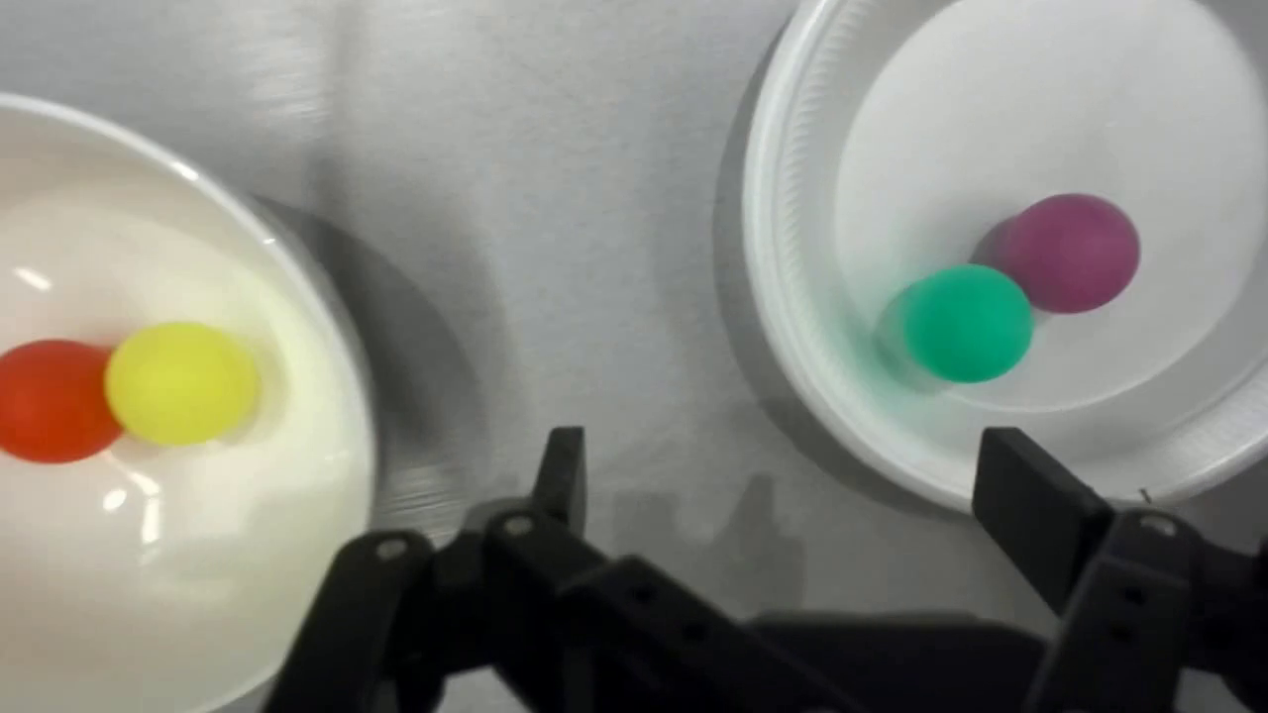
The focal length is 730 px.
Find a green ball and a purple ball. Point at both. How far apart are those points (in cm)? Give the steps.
Green ball: pixel (969, 324), depth ≈ 22.0 cm
Purple ball: pixel (1071, 253), depth ≈ 21.9 cm
Gap in the image plane ≈ 3.7 cm
Depth gap = 22.0 - 21.9 = 0.1 cm
Straight-line distance = sqrt(gap in the image plane^2 + depth gap^2) = sqrt(3.7^2 + 0.1^2) = 3.7 cm
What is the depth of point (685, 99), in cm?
24.3
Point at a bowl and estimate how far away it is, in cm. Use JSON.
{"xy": [227, 555], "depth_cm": 25.5}
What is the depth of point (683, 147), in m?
0.247
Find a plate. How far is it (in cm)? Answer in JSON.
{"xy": [921, 129], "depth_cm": 24.5}
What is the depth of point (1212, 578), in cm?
11.0
